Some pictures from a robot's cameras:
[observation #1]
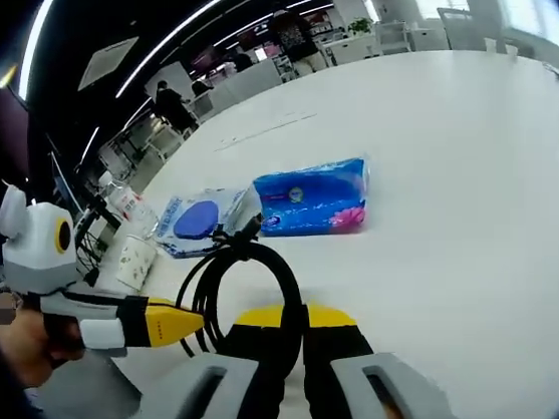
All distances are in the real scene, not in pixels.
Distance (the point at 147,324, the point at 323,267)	151mm
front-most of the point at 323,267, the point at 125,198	the point at 323,267
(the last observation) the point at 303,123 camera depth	424mm
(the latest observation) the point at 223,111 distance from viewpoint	1141mm
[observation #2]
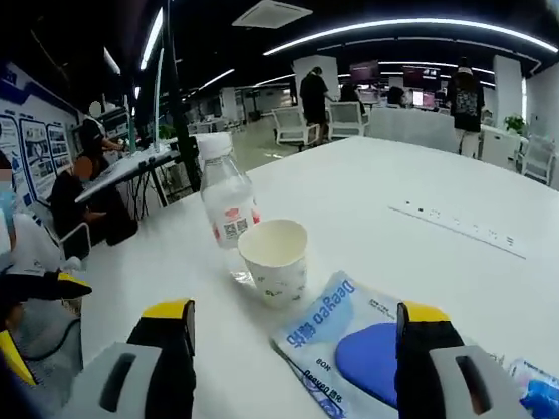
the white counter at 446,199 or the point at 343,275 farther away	the white counter at 446,199
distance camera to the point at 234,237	216mm
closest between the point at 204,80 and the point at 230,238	the point at 230,238
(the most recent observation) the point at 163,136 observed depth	2405mm
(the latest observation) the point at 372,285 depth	218mm
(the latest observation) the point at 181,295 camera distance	246mm
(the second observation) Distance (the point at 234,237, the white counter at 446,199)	427mm
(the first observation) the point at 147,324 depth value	101mm
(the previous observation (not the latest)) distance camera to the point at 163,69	3944mm
